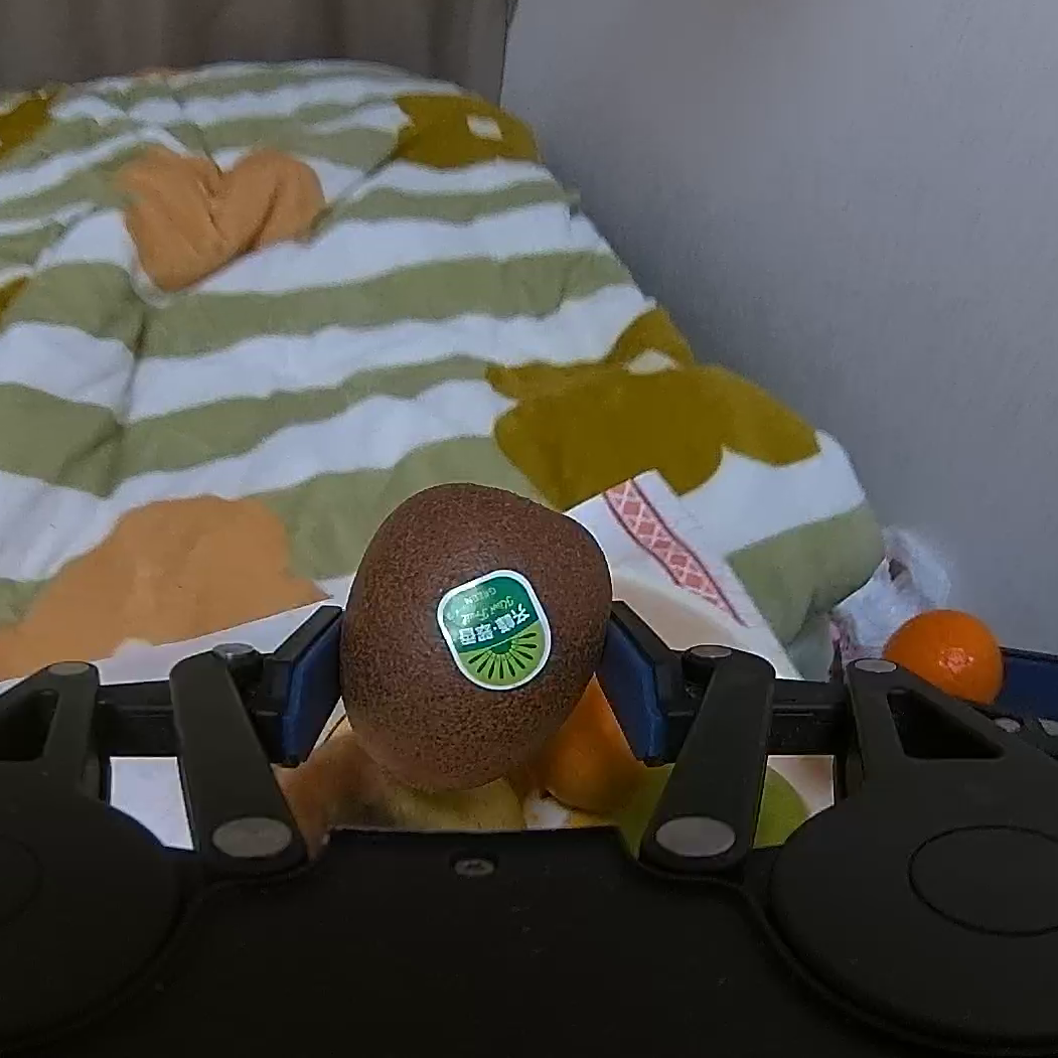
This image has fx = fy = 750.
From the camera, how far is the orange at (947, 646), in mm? 167
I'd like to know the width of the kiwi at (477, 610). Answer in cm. 4.6
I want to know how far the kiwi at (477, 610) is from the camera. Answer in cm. 12.6
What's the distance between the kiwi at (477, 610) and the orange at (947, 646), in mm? 134
